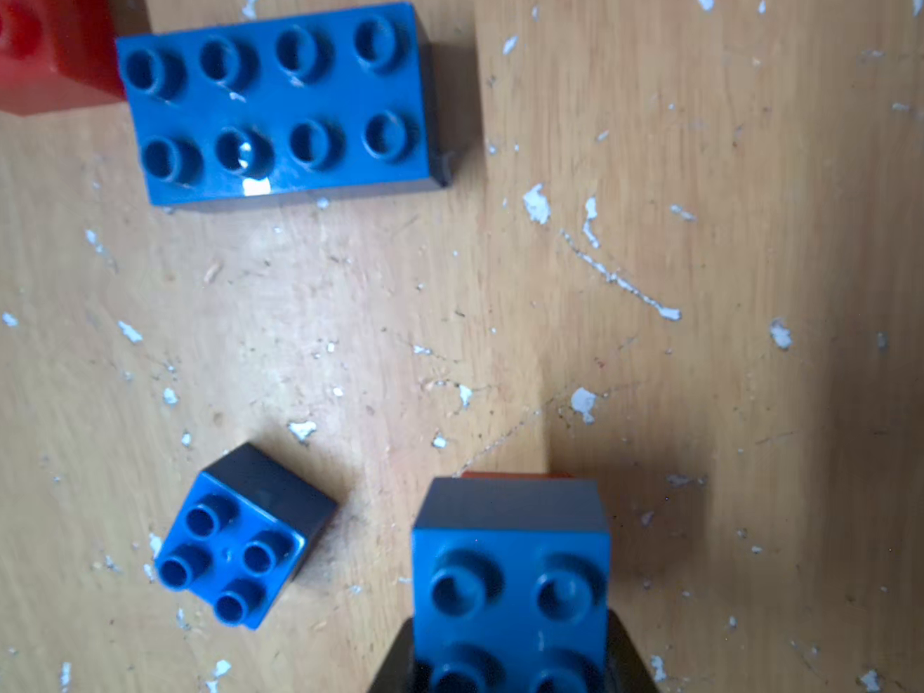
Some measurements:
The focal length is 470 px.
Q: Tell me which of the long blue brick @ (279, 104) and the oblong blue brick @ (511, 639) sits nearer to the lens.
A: the oblong blue brick
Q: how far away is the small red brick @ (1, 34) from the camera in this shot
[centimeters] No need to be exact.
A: roughly 10cm
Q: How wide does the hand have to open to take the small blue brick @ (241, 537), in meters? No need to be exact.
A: roughly 0.03m
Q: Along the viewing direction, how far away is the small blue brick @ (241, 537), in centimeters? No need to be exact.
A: roughly 12cm
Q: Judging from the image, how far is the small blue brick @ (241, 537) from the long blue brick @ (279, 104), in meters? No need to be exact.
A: roughly 0.10m
